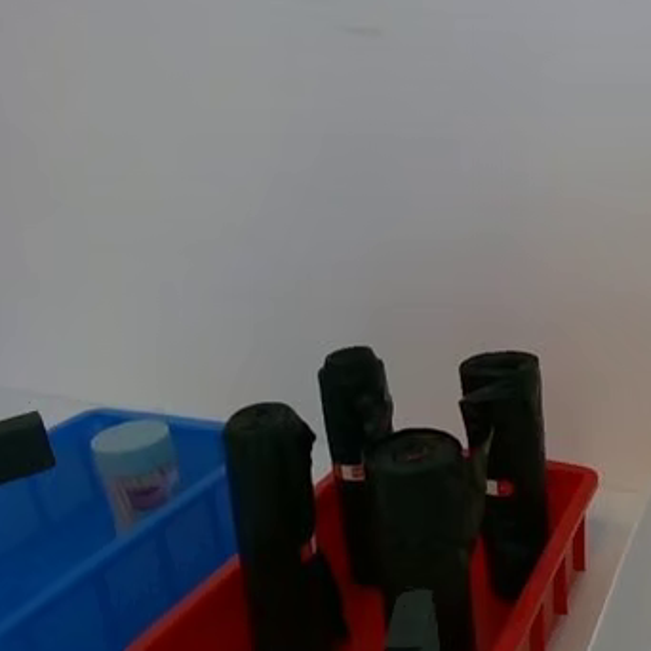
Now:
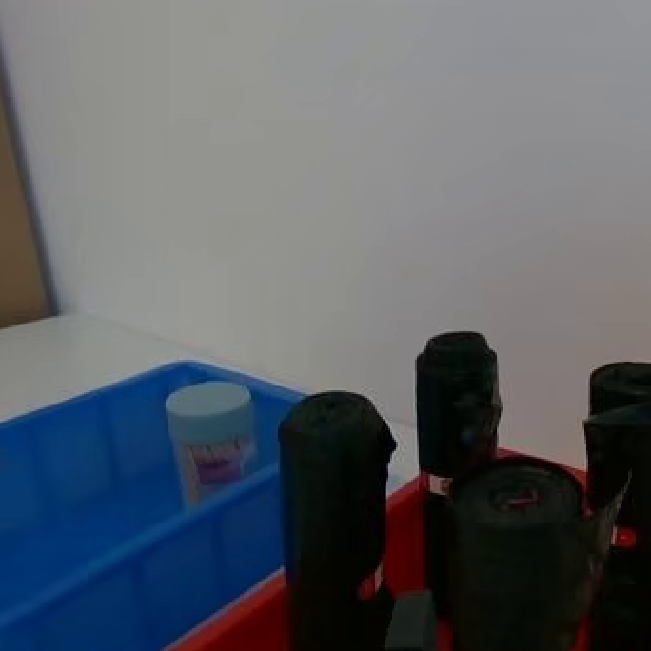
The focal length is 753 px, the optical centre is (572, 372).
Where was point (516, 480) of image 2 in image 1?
[411, 443]
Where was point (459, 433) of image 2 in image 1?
[362, 426]
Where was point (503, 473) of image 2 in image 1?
[400, 440]
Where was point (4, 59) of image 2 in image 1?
out of view
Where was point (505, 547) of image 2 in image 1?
[408, 488]
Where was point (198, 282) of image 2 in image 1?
[89, 336]
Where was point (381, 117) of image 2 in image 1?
[252, 171]
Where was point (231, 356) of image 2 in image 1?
[130, 402]
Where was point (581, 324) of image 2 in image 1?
[451, 329]
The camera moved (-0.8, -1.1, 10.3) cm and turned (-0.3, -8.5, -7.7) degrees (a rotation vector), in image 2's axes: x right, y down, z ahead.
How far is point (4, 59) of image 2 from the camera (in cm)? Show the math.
In image 1: out of view, so can't triangulate
Depth by eye ≈ 72.2 cm
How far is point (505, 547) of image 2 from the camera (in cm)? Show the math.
In image 1: (408, 488)
Lens distortion: small
Without the rotation = (408, 488) rotated by (0.3, 8.5, 7.7) degrees = (509, 466)
Parallax in y = 466 − 547 = -81 px
Pixels from centre = 466 − 372 = 94 px
Depth = (focal length × move down − pixels from centre × move ahead) / parallax = (753 × (-1.1) − 94 × 10.3) / (-81) = (-828.3 − 968.2) / (-81) = -1796.5 / (-81) = 22.2 cm
